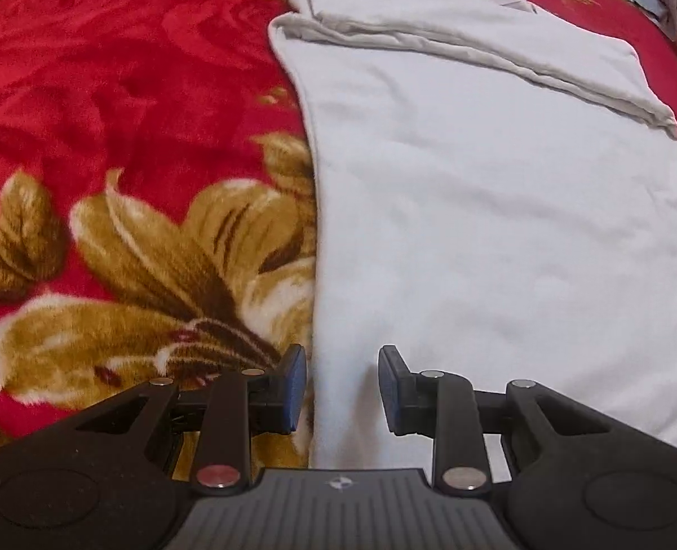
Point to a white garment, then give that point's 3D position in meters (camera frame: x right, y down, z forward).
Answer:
(496, 214), at (0.097, -0.036, 0.242)

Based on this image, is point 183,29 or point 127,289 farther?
point 183,29

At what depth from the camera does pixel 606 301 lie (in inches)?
9.11

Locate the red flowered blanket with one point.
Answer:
[91, 63]

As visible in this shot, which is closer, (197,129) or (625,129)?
(197,129)

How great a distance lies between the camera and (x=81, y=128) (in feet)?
0.681

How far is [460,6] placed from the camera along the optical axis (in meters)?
0.357

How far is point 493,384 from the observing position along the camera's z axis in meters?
0.191

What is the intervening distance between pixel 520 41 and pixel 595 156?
0.147 m

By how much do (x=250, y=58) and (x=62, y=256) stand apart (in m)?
0.188

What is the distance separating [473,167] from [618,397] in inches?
6.80

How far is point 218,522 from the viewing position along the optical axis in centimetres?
5.1

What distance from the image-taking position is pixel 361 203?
0.221m

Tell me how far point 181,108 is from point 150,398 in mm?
203

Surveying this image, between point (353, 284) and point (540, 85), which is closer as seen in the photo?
point (353, 284)

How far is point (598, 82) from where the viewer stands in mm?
349

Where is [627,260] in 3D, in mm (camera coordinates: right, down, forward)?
(210, -8, 253)

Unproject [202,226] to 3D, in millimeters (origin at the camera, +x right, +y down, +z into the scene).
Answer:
(-68, -24, 202)

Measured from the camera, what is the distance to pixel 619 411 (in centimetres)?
19.7
